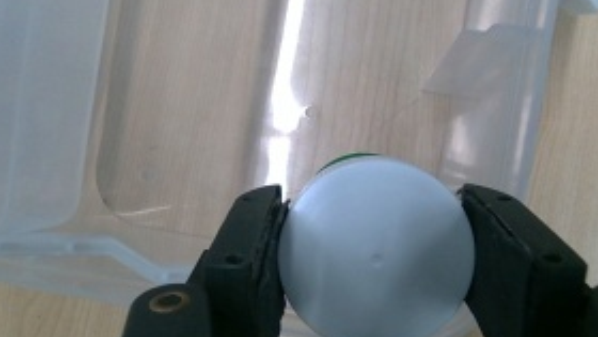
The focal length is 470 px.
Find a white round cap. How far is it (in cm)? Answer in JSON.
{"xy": [376, 254], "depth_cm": 9.0}
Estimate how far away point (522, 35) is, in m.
0.226
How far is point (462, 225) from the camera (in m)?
0.091
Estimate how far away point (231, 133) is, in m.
0.235
